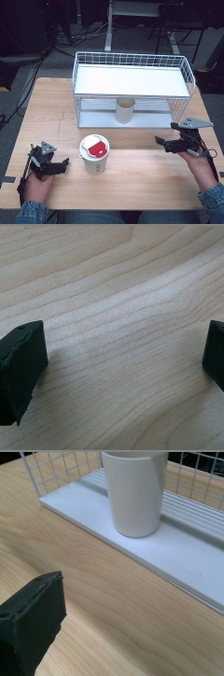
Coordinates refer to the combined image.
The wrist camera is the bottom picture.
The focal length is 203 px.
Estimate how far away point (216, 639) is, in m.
0.197
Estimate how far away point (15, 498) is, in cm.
37.5
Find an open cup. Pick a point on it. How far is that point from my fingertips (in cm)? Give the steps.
Where the fingertips would meet: pixel (150, 579), depth ≈ 11.2 cm
Open cup: pixel (135, 491), depth ≈ 21.4 cm
Forward = object depth - fingertip depth = 21.4 - 11.2 = 10.2 cm
Right of the fingertips ≈ -0.8 cm
Down from the fingertips ≈ -8.6 cm
Total distance = √(forward² + right² + down²) = √(10.2² + (-0.8)² + (-8.6)²) = 13.4 cm
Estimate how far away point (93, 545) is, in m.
0.286
